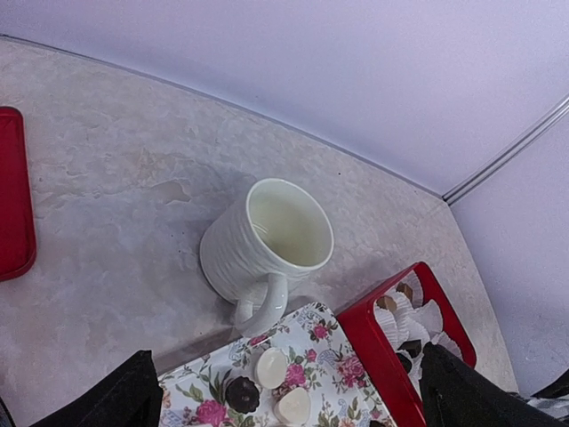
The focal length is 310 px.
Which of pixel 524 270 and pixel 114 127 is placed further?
pixel 524 270

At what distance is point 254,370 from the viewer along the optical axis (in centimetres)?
23.9

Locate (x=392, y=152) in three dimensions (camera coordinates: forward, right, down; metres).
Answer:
(0.678, 0.244, -0.140)

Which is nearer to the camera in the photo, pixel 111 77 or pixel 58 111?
pixel 58 111

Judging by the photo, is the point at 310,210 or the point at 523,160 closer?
the point at 310,210

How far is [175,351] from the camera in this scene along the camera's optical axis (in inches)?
8.77

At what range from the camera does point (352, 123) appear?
58.4 cm

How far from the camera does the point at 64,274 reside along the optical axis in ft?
0.652

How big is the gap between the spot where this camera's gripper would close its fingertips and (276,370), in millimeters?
172

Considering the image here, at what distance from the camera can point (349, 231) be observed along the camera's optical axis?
17.90 inches

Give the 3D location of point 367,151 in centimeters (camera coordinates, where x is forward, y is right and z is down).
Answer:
(66.2, 18.0, -13.6)

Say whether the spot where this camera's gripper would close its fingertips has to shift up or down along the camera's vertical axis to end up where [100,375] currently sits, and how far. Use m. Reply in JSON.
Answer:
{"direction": "down", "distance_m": 0.065}

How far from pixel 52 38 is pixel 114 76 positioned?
129 millimetres

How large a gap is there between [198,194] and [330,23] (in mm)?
312

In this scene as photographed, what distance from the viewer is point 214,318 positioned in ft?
0.854

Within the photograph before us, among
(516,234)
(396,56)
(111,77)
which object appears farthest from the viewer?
(516,234)

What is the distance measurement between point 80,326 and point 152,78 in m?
0.347

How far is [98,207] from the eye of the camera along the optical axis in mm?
247

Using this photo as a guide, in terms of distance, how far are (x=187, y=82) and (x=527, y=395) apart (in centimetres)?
102.9

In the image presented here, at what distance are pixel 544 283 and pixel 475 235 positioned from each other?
0.864ft

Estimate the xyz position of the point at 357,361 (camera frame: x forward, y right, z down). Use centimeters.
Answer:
(30.4, 7.7, 15.7)

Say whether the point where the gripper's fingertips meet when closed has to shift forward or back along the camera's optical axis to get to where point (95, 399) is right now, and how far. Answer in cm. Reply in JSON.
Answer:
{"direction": "back", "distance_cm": 3.4}

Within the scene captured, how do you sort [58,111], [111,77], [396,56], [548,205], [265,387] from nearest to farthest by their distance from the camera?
[265,387]
[58,111]
[111,77]
[396,56]
[548,205]

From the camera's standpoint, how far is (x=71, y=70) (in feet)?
0.986

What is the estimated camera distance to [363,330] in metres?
0.300

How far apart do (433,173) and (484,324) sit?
1.353ft

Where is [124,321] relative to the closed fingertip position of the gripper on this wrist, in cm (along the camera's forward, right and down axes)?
(11.7, -12.5, 3.2)
